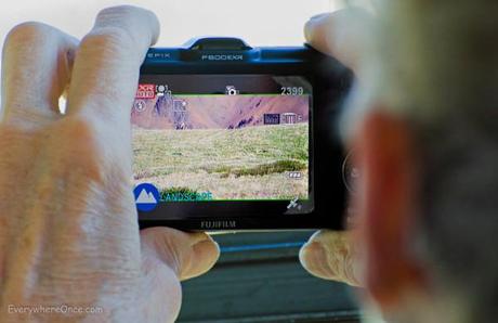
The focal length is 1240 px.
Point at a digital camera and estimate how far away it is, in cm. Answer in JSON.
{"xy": [239, 138], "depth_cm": 41.9}
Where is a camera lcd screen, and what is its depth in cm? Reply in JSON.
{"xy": [224, 138], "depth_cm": 41.9}
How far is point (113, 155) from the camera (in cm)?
37.3
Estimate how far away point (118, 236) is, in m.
0.37
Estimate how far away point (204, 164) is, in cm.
42.0
